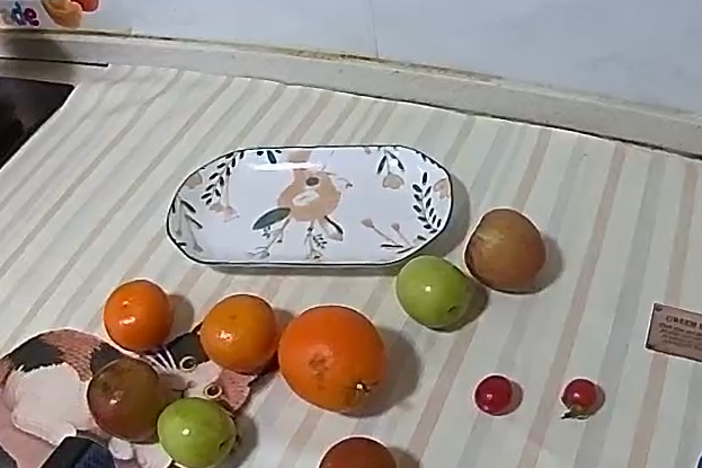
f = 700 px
If the small brown card at (689, 335) is handed over to where the green fruit at (194, 426) sits, which way does it travel in the image, right or left?
Left
After rotating the image 180 degrees, does the green fruit at (194, 426) appear to the left of the big orange at (331, 355)?
No
If the robot must push one through a tight opening, which is the safer choice, the green fruit at (194, 426) or the plate at (263, 203)?
The green fruit
Using pixel coordinates with the origin at the top-left corner, does the small brown card at (689, 335) have a larger x value than the big orange at (331, 355)?
Yes
